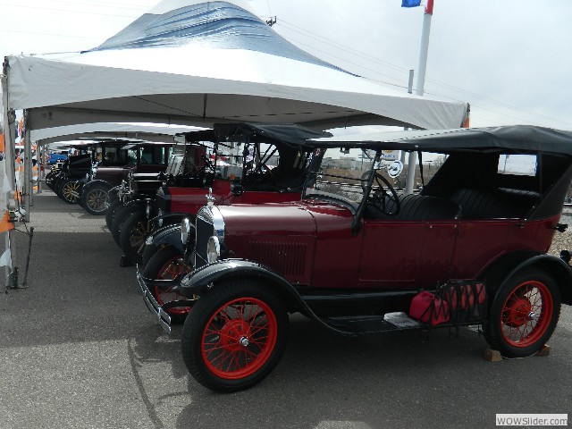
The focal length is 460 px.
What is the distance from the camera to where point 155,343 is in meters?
3.86

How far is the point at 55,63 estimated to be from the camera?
503 centimetres

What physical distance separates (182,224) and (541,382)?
313 cm

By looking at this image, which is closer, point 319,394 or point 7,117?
point 319,394

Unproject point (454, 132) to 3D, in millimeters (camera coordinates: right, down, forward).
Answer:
(1335, -648, 3672)

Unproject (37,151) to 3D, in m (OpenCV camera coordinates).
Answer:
(-11.64, -2.96, 21.75)

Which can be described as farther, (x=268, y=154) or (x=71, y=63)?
(x=268, y=154)

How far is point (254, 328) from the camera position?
325 cm

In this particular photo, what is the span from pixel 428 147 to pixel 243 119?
791cm

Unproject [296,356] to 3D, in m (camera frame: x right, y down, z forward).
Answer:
(0.08, 1.14, 3.74)

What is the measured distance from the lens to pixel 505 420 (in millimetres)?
2953

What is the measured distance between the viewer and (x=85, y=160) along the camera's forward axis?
542 inches

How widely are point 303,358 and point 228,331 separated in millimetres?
891

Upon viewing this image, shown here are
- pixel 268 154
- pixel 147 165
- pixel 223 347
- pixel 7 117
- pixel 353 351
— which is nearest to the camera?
pixel 223 347

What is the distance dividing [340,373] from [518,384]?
4.33 ft

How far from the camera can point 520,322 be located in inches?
155

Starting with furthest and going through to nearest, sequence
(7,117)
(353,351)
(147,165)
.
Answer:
(147,165) → (7,117) → (353,351)

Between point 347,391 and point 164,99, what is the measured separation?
24.4 feet

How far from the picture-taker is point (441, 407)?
3049 millimetres

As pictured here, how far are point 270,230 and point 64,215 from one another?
30.8ft

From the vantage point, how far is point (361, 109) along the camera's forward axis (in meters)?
6.73

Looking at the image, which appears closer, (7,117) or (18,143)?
(7,117)

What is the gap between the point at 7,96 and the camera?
4.71 metres
